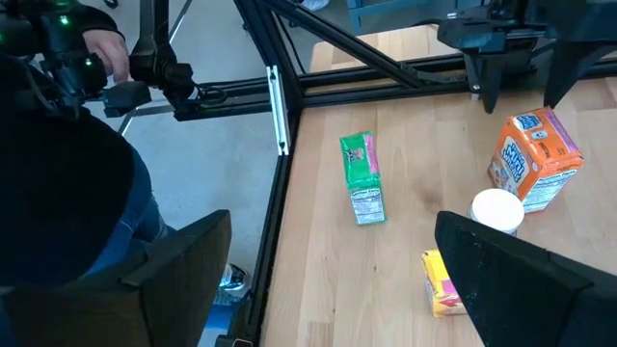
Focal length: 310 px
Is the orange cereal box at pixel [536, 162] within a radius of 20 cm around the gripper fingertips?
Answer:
no
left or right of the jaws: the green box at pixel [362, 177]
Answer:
Should be right.
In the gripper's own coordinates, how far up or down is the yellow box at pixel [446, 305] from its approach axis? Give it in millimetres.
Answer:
The gripper should go 178 mm down.
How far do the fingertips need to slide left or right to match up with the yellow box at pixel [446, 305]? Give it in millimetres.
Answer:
Just about 129 mm right.
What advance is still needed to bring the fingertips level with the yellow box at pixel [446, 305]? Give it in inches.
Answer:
Close to 5.8 in.
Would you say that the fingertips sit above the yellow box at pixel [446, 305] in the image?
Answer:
Yes.
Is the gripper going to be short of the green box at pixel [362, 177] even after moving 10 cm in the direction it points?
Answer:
yes
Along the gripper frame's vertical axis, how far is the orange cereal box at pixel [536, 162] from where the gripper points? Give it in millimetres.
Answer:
Shift 43 mm down.
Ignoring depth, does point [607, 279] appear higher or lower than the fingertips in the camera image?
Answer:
Point [607, 279] is lower in the camera image.
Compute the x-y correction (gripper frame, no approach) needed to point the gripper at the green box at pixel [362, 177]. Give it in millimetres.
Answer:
Move the gripper 51 mm right and 73 mm down.
